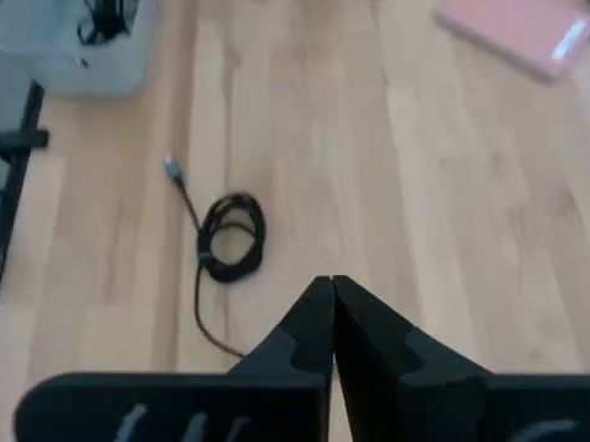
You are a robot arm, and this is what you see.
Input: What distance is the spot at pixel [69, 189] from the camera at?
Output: 17.0 inches
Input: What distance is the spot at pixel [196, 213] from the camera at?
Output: 16.6 inches
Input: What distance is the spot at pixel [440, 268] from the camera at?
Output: 15.7 inches
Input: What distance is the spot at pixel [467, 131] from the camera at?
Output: 18.1 inches
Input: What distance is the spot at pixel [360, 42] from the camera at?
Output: 20.0 inches
